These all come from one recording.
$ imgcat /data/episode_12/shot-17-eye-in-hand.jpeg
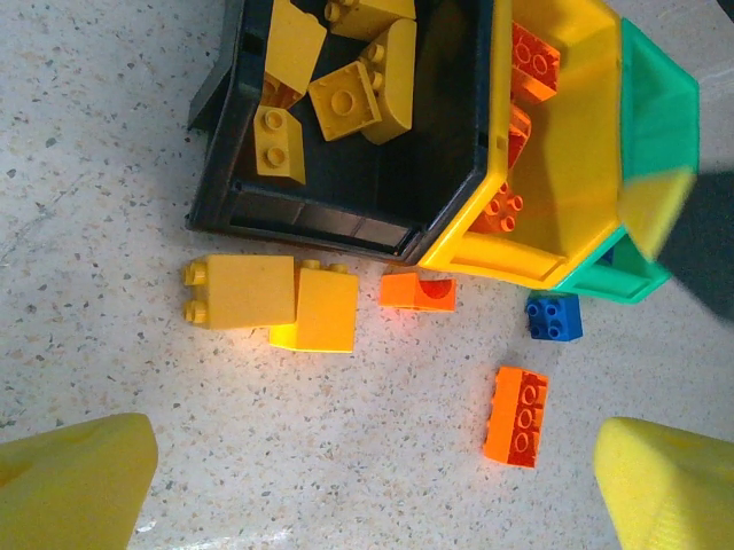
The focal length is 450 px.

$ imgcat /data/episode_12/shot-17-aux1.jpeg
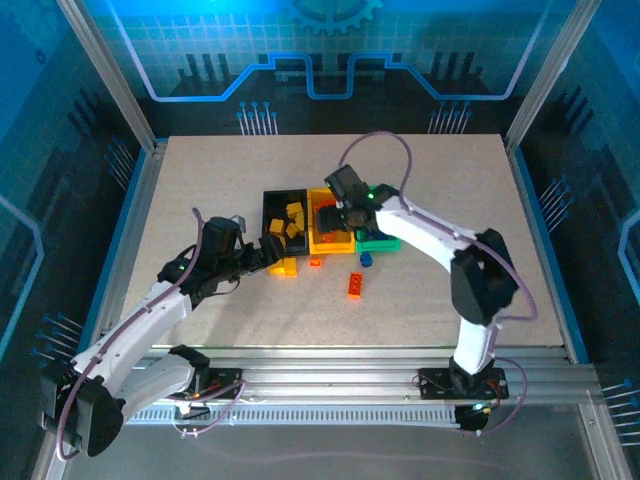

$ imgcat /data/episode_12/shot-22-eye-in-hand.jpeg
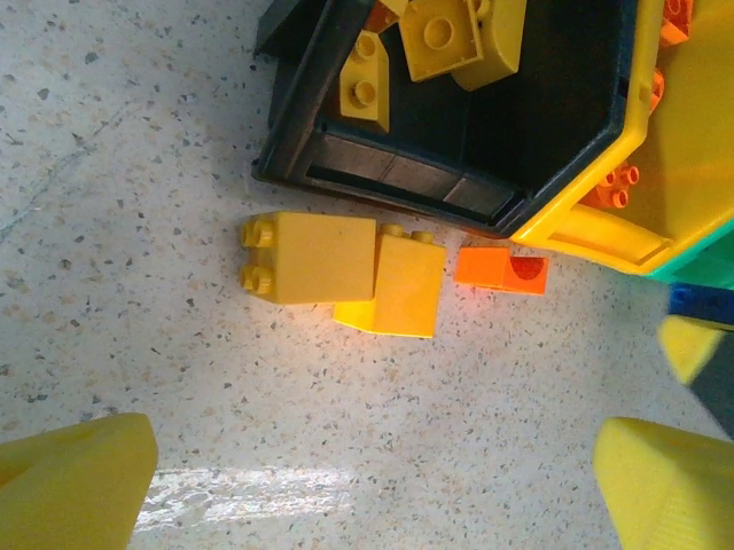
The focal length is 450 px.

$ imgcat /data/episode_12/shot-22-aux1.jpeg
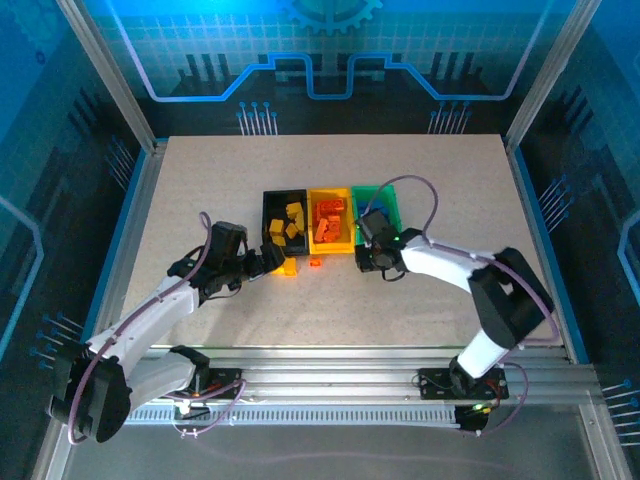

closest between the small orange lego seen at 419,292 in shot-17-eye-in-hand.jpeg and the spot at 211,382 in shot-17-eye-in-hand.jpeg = spot at 211,382 in shot-17-eye-in-hand.jpeg
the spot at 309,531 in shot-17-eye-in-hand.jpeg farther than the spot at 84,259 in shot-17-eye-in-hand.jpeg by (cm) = 5.0
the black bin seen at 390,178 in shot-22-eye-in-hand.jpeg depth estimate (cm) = 16.3
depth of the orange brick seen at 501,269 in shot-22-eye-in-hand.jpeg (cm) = 20.6
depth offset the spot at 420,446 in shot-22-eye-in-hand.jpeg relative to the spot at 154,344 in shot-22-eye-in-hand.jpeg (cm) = 6.7
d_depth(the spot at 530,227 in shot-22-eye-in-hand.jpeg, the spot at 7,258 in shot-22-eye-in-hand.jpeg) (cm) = 6.2
